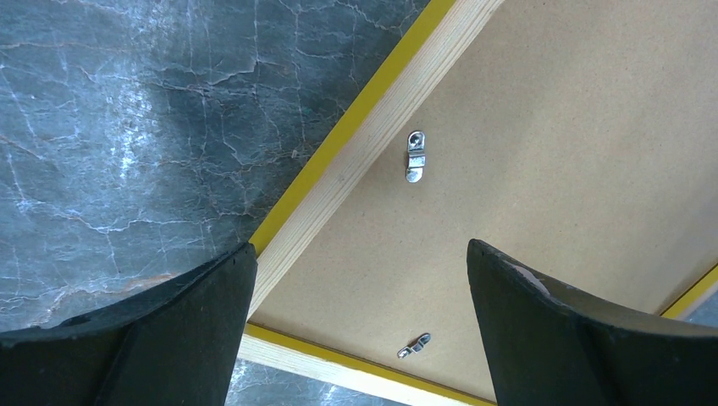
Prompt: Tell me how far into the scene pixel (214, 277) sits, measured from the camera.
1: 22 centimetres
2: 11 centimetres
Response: 2

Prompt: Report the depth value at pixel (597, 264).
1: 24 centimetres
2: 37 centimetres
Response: 1

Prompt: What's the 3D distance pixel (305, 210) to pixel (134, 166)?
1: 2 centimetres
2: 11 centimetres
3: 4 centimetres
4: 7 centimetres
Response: 4

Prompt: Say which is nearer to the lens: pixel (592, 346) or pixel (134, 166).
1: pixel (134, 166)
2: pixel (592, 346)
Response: 2

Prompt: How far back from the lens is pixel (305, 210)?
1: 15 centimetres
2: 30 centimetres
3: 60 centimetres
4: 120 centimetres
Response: 1

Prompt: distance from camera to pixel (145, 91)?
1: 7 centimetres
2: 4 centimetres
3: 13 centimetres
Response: 3

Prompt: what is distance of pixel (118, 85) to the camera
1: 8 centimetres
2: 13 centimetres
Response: 2

